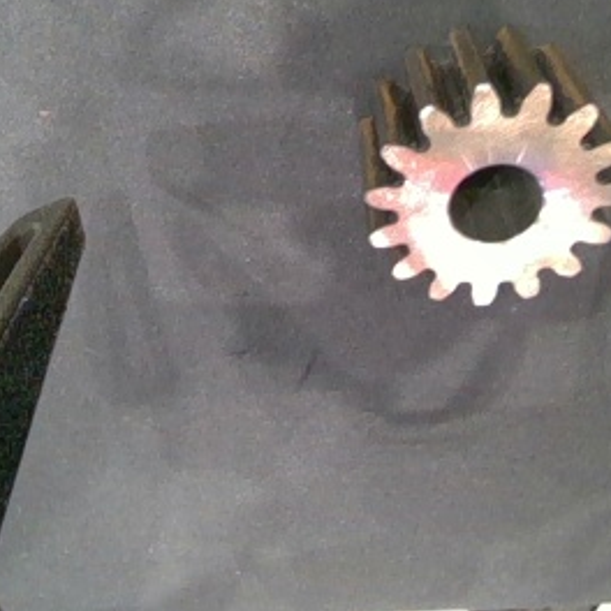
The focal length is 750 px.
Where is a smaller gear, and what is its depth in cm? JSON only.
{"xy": [503, 188], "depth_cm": 12.9}
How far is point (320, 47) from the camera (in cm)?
13.0
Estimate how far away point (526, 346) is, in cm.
17.2
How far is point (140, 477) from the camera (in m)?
0.20
